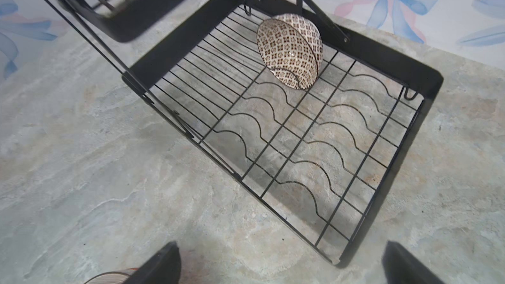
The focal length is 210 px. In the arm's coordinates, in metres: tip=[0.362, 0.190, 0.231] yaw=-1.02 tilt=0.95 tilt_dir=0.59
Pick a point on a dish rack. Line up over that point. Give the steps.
Dish rack: pixel (312, 147)
Going straight down, the gripper lands at: (288, 251)
Offset right in the image ≈ 0.041 m
Offset up in the image ≈ 0.133 m
Image right, in the arm's axes = (cos(yaw), sin(yaw)) = (cos(-1.02), sin(-1.02)) = (0.523, -0.852)
Image up, in the arm's axes = (-sin(yaw), cos(yaw)) = (0.852, 0.523)
Move = offset right * image right + offset up * image up = 0.041 * (0.523, -0.852) + 0.133 * (0.852, 0.523) = (0.135, 0.035) m
New position = tip + move = (0.362, 0.190) + (0.135, 0.035) = (0.497, 0.225) m
Length of the move = sqrt(0.135^2 + 0.035^2) = 0.139 m
Lined up before moving (within 0.02 m)? 0.139 >= 0.02, so no
